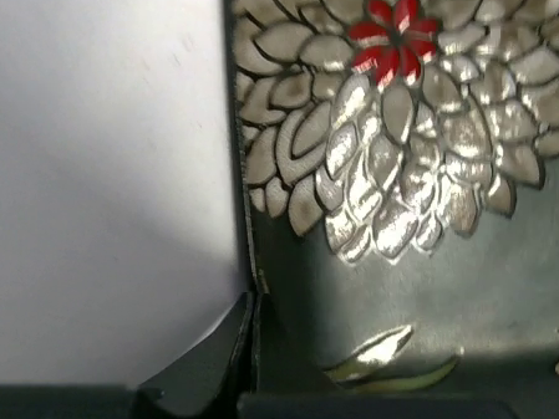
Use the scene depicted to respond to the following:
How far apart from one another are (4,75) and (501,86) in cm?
13.3

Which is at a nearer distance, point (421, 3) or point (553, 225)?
point (421, 3)

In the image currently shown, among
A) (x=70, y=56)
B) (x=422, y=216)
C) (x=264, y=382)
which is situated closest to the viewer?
(x=264, y=382)

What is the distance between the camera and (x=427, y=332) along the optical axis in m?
0.157

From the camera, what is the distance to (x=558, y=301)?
0.167 metres

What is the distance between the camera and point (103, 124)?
10.9cm

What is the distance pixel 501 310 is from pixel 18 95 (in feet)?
0.503

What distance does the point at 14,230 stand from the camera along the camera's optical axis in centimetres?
9.6

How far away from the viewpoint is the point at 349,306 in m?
0.150

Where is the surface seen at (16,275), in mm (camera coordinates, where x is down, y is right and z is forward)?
(13, -53, 97)

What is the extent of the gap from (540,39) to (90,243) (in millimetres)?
141

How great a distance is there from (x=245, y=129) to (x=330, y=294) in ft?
0.182

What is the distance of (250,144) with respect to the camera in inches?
5.35

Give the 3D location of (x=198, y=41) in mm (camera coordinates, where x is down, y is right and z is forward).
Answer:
(-41, -20, 123)

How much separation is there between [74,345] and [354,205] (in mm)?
85

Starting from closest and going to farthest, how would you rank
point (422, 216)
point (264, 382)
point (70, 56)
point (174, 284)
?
point (264, 382) → point (70, 56) → point (174, 284) → point (422, 216)

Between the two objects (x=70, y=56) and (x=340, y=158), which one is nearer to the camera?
(x=70, y=56)

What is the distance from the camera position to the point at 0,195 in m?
0.093

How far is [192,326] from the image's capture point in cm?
13.4

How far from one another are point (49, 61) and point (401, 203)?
10.1 cm

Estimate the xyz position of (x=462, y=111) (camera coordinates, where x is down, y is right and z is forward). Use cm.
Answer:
(-2.9, 5.5, 14.9)

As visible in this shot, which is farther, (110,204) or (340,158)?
(340,158)

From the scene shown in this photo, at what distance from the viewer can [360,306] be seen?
151mm
